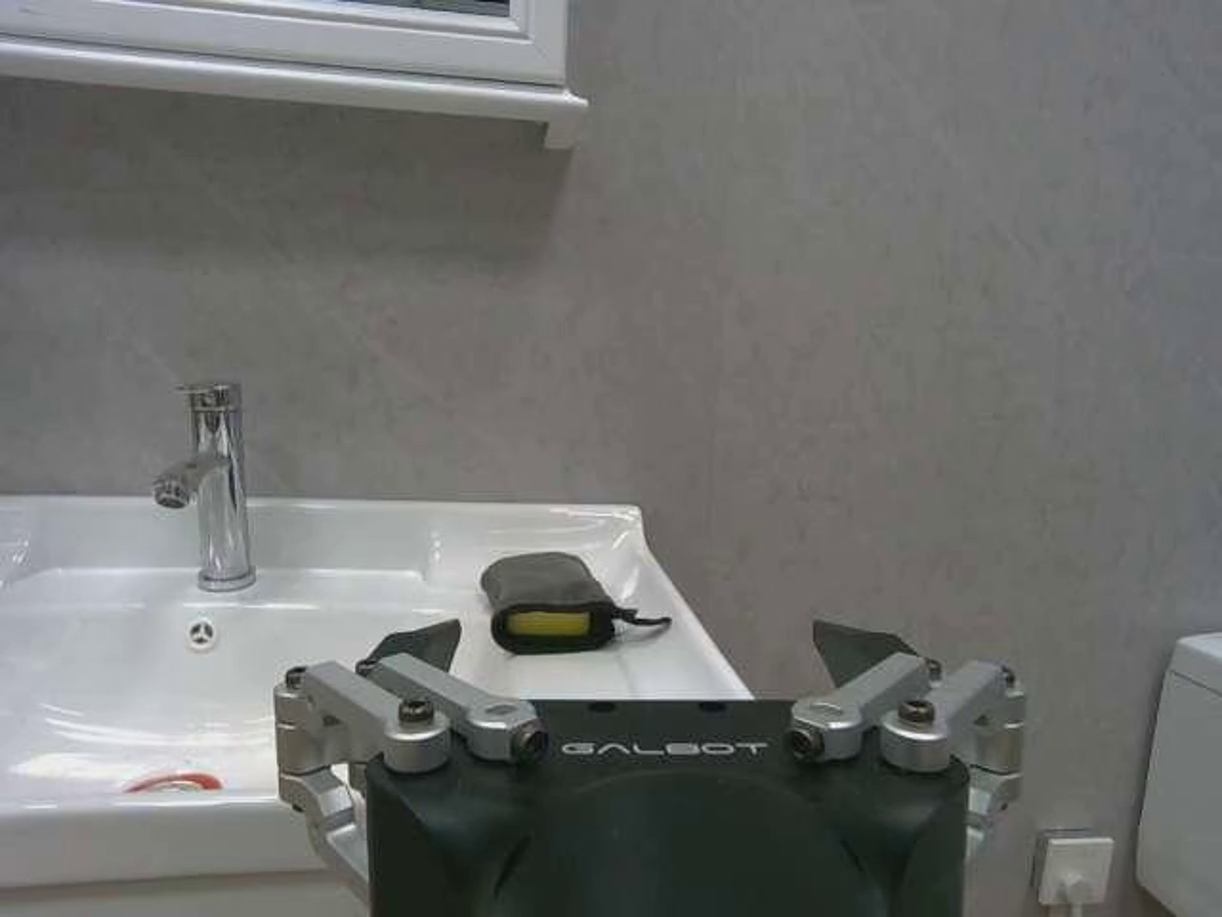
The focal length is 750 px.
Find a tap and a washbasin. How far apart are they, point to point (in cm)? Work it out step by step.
Tap: at (205, 469), depth: about 63.9 cm
Washbasin: at (138, 679), depth: about 64.2 cm
Offset across the image: about 19.2 cm
Depth offset = 64.2 - 63.9 = 0.3 cm
Total distance = sqrt(offset across the image^2 + depth offset^2) = sqrt(19.2^2 + 0.3^2) = 19.2 cm
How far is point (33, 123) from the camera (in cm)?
69.0
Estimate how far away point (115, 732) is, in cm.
62.6
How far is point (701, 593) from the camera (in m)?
0.847
